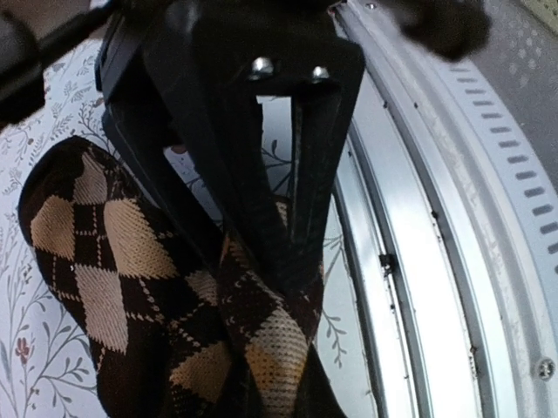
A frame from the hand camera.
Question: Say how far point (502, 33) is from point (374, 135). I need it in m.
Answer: roughly 0.202 m

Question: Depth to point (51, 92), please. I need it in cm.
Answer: roughly 23.1 cm

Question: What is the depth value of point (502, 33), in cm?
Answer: roughly 18.7 cm

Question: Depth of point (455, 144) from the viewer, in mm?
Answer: roughly 138 mm

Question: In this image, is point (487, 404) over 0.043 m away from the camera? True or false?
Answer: true

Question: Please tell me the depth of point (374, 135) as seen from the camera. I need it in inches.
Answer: roughly 5.8 in

